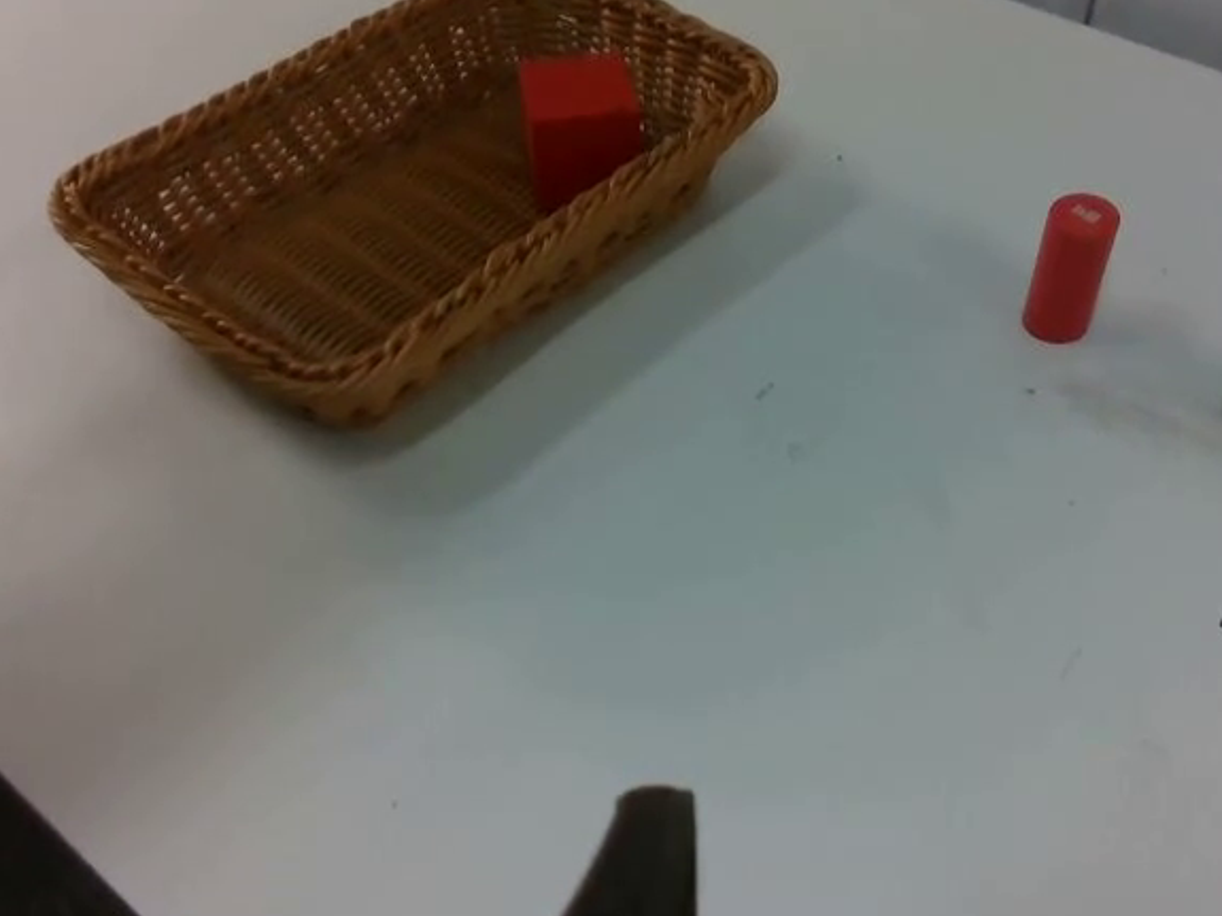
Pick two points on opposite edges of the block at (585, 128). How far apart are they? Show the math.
Physical size ≈ 5.0 cm
Opposite edges: (528, 136), (640, 122)
Apparent size = √((640 - 528)² + (136 - 122)²) = 113 px
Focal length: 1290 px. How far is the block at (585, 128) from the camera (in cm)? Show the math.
Distance from the camera = focal length · physical size / apparent size = 1290 · 5.0 / 113 = 57.1 cm
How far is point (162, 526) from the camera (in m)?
0.511
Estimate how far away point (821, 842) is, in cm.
41.7
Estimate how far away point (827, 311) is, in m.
0.587
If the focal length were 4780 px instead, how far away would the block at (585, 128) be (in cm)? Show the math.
Distance from the camera = focal length · physical size / apparent size = 4780 · 5.0 / 113 = 211.5 cm
